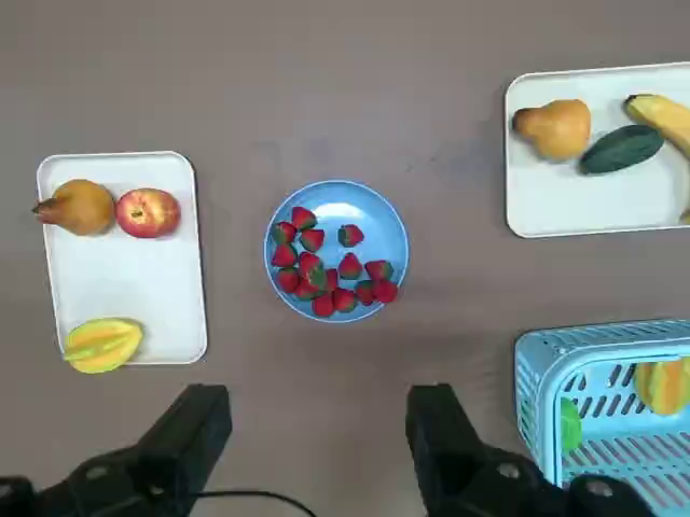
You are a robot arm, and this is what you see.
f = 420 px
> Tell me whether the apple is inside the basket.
No, the apple is on a white tray.
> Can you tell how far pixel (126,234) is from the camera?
596 millimetres.
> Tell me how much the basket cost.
Can't tell from the photo.
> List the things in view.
Two white trays, pears, an apple, a banana, a dark green cucumber-like item, strawberries, a blue plate, a light blue basket, yellow and green produce-like items, black grippers, and a cable.
